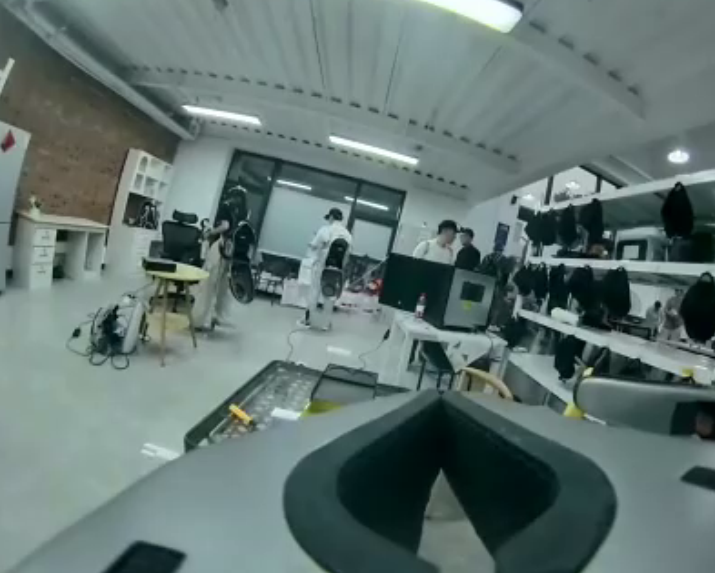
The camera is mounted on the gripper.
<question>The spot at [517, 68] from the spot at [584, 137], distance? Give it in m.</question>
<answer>about 1.14 metres</answer>
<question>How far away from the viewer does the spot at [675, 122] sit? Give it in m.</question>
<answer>about 0.92 metres</answer>
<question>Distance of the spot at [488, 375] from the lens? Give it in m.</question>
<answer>about 1.34 metres</answer>
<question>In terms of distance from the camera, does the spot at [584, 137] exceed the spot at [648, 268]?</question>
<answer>yes</answer>
